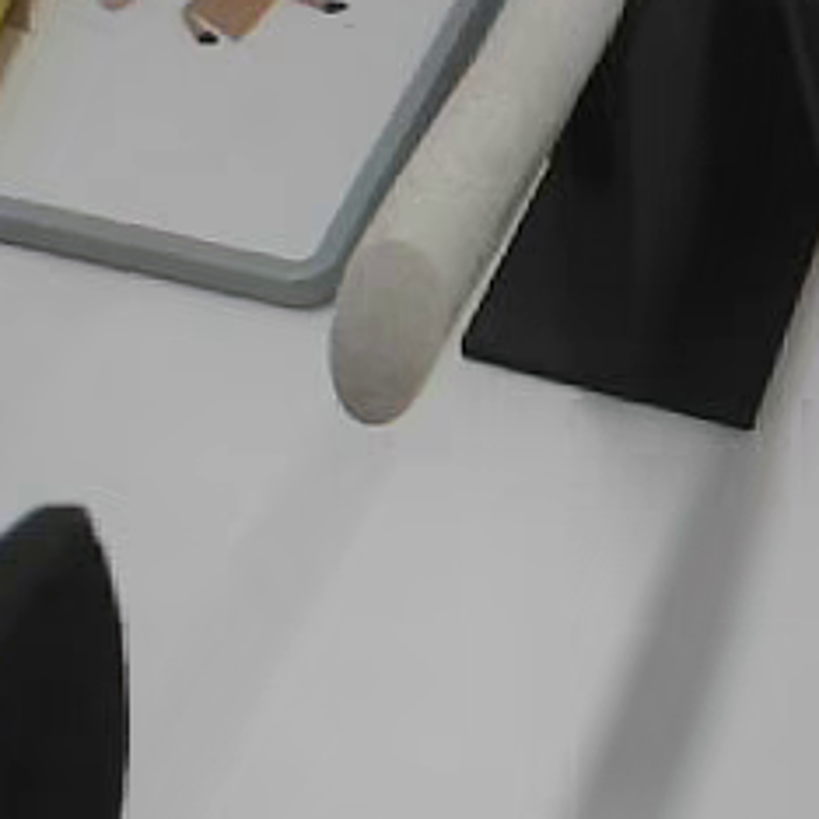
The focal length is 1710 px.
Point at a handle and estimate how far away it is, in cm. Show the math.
Pixel: (418, 264)
Opposite edges: (443, 109), (541, 162)
Size in pixels = √((541 - 443)² + (162 - 109)²) = 111 px
True size ≈ 1.9 cm
Distance from the camera = focal length · true size / size in pixels = 1710 · 1.9 / 111 = 29.3 cm
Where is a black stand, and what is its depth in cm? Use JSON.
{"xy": [659, 257], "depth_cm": 41.0}
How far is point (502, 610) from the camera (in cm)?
39.2
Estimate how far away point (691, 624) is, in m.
0.388
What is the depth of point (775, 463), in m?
0.413
